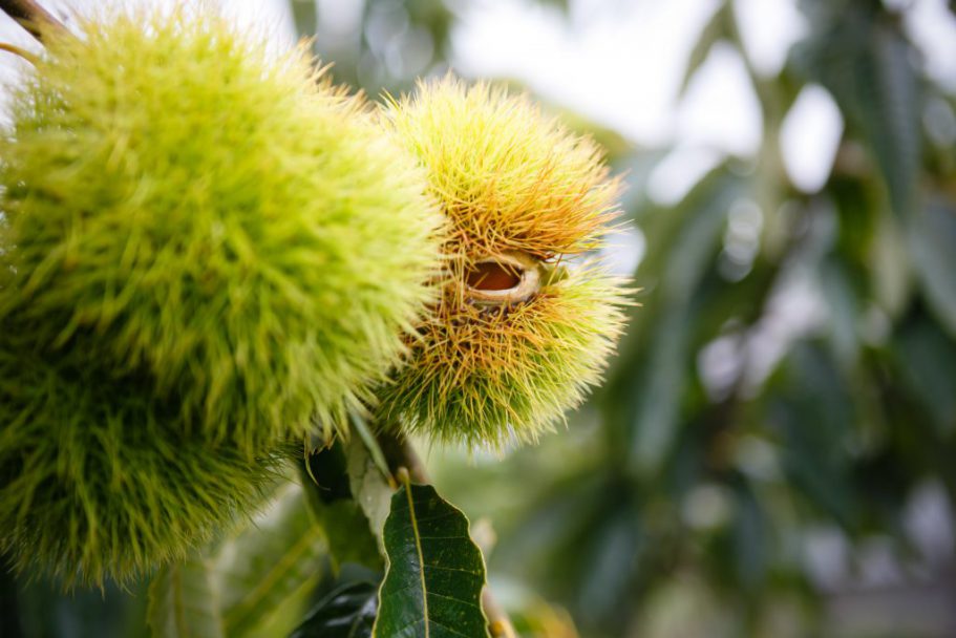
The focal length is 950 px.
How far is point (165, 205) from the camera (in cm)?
20.1
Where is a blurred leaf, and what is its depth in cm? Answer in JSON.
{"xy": [668, 321], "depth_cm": 47.0}
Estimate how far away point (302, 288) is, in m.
0.207
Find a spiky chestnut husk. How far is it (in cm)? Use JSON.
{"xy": [505, 270], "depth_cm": 23.4}
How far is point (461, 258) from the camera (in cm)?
23.1
